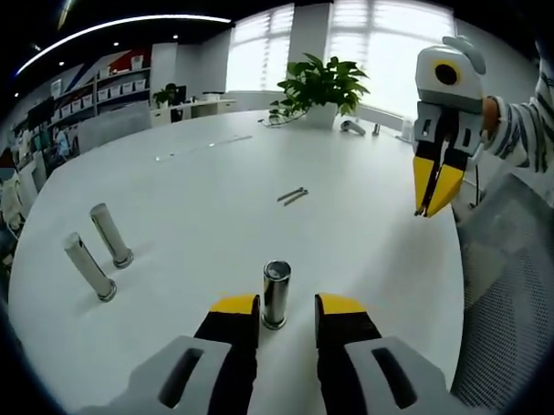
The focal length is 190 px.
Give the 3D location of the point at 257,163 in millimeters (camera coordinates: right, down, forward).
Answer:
(-38, -87, 375)

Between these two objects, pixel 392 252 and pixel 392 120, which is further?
pixel 392 120

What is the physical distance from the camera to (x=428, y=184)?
0.118 metres

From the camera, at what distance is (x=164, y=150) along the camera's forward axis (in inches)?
17.47

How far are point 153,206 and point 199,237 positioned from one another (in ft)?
0.340

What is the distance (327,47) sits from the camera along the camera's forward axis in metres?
1.888

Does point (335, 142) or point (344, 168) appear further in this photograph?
point (335, 142)

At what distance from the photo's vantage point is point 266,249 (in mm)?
188

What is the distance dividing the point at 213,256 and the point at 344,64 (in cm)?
87.9

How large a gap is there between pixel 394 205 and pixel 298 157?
234mm

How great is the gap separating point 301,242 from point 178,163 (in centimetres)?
31.3

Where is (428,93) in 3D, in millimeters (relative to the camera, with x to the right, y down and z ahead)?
(153, -119, 125)

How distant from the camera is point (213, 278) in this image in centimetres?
15.3

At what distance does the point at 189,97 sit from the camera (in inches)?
159.01

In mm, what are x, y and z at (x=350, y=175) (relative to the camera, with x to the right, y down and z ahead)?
(148, -65, 365)

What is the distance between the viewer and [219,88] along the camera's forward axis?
3567 mm

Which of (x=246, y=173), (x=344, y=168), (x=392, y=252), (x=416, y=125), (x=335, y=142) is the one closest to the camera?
(x=416, y=125)

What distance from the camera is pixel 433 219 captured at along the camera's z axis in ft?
0.842

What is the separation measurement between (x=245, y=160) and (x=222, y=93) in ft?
12.013

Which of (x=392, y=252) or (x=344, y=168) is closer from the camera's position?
(x=392, y=252)

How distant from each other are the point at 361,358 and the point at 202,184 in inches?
11.73

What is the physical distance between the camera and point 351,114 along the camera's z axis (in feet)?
6.955

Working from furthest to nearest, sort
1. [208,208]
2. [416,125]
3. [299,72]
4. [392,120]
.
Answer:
[392,120]
[299,72]
[208,208]
[416,125]
